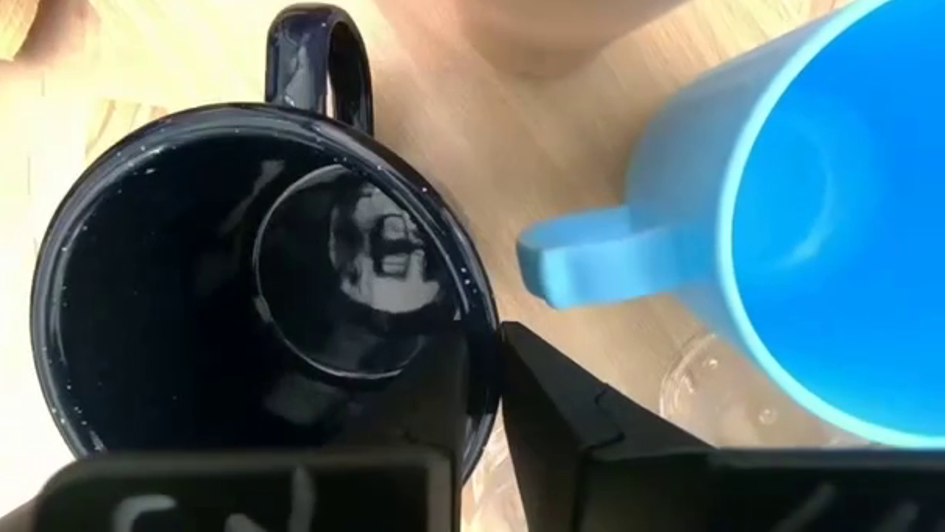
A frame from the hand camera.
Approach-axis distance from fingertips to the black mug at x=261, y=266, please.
4.1 cm
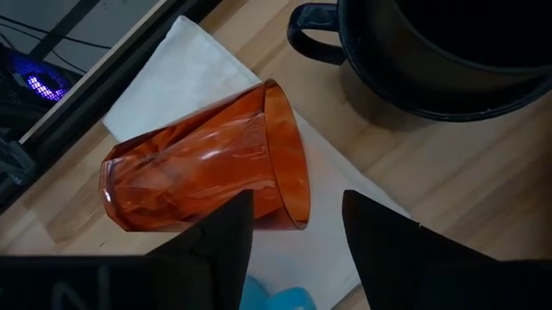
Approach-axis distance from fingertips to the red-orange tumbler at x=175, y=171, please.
4.1 cm
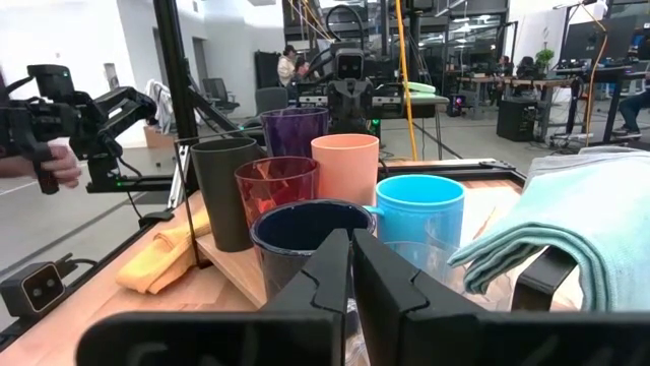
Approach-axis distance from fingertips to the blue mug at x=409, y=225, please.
17.1 cm
